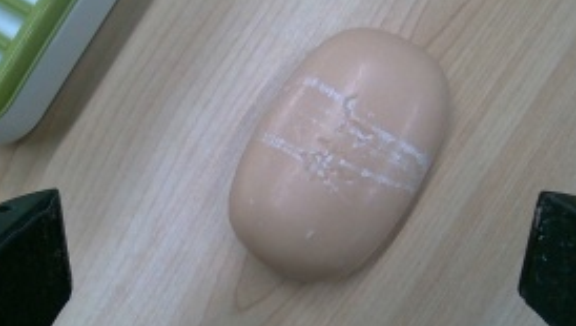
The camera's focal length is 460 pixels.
Q: Depth of the surface at [383, 207] from the viewer, in m? Tell me briefly.
A: Approximately 0.150 m.
Q: Which is farther out, the peach oval soap bar at [341, 152] or the surface at [507, 70]? Tell me briefly.
A: The surface at [507, 70].
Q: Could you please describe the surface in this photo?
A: It is a light brown surface with a wood-grain pattern.
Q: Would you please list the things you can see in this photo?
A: I can see a peach-coloured oval object that looks like a bar of soap, part of a green and white object in the top left corner, and two black gripper fingers.
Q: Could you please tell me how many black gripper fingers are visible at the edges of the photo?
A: There are two black gripper fingers visible.
